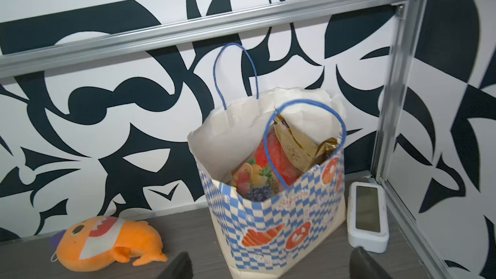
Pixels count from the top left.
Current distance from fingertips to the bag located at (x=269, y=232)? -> Something like 19.0 cm.
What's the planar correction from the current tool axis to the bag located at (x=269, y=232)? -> Move the gripper 0.8 cm left and 13.9 cm down.
